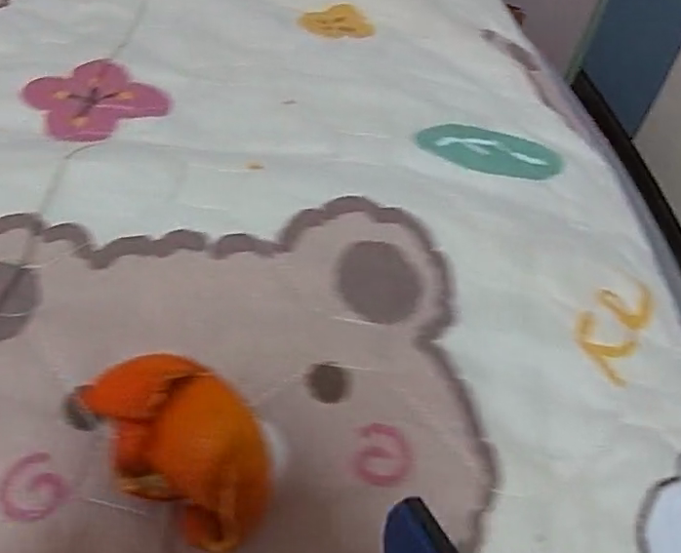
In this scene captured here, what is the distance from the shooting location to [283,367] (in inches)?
8.39

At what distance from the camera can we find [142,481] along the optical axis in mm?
163

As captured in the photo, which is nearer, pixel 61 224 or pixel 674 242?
pixel 61 224

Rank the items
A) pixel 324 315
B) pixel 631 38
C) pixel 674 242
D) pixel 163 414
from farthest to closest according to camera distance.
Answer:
pixel 631 38
pixel 674 242
pixel 324 315
pixel 163 414

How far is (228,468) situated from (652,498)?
0.175 m

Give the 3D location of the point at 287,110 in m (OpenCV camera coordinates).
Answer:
(-0.027, -0.094, 0.332)

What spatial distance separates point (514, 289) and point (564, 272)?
0.132ft

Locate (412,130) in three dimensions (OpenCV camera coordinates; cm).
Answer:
(4.4, -8.5, 34.3)

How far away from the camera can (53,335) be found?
201 mm

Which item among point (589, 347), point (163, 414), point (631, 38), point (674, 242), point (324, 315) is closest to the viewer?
point (163, 414)

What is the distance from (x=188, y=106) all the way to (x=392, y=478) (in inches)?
9.05

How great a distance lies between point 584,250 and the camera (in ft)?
1.025

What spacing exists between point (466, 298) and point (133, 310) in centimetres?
13.9

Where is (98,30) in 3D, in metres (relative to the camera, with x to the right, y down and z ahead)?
(-0.155, -0.175, 0.366)

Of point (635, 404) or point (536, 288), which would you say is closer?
point (635, 404)

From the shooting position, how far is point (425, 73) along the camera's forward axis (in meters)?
0.405

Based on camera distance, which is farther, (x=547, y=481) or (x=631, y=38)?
(x=631, y=38)

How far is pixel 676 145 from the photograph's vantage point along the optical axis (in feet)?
4.003

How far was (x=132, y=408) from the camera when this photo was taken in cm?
16.4

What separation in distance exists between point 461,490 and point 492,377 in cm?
5.2

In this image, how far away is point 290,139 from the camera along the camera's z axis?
312mm

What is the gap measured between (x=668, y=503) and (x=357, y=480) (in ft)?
0.457

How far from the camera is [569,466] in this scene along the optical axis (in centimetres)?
21.4
